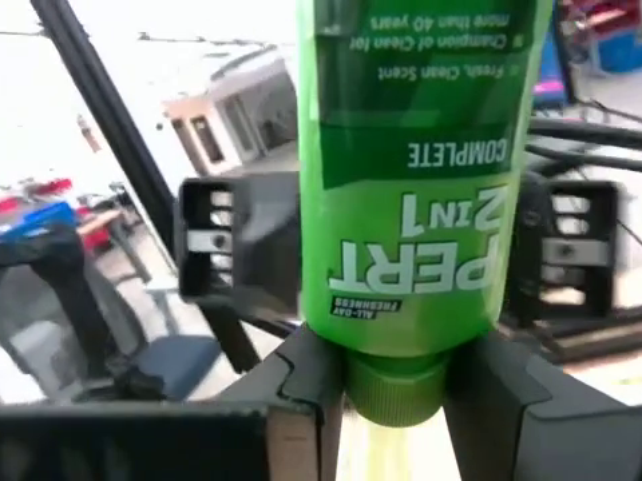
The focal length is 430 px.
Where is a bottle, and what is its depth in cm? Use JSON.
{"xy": [405, 174], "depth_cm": 6.7}
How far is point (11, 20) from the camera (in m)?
3.597
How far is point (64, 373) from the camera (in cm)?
178.8
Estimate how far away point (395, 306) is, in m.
0.074
